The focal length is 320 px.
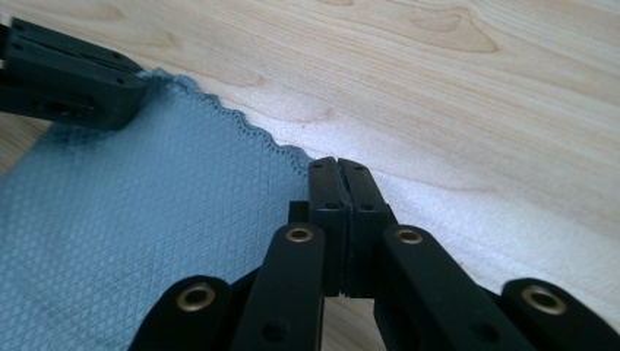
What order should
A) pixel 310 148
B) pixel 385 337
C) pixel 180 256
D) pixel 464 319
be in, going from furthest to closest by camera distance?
1. pixel 310 148
2. pixel 180 256
3. pixel 385 337
4. pixel 464 319

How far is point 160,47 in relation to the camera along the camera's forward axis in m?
0.146

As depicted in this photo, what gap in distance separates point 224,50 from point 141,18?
0.049 m

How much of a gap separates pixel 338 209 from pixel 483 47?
0.110m

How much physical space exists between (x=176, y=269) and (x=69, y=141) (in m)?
0.075

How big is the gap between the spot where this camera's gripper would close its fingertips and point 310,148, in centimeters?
2.1

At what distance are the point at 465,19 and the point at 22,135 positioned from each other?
7.78 inches

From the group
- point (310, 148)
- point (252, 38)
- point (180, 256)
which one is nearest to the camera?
point (180, 256)

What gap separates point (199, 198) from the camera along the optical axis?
114 mm

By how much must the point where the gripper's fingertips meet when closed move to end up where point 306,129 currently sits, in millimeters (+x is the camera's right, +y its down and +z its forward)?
(-10, -25, 13)

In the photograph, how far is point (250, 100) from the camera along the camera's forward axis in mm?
132

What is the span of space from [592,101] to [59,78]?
0.192 m

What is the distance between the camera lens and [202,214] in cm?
11.4

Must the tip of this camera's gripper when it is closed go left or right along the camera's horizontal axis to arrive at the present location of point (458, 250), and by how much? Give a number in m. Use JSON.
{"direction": "right", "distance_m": 0.041}

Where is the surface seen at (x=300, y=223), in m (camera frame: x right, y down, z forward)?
(-0.002, 0.011, 0.073)

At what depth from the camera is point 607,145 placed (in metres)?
0.116

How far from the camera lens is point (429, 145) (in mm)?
120

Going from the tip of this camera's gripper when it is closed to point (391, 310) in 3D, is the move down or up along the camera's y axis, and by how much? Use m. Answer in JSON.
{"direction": "down", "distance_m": 0.023}

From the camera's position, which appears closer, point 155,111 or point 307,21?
point 155,111

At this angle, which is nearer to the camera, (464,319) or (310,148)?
(464,319)

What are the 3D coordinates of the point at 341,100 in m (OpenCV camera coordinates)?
(0.013, -0.031, 0.129)

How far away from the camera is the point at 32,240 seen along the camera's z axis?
4.46 inches

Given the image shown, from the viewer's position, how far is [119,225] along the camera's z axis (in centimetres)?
11.5

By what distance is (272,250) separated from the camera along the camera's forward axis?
0.064 metres

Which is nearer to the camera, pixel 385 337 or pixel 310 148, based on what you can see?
pixel 385 337

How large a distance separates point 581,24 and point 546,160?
0.071 metres

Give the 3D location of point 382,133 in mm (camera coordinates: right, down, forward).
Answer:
(28, -16, 123)
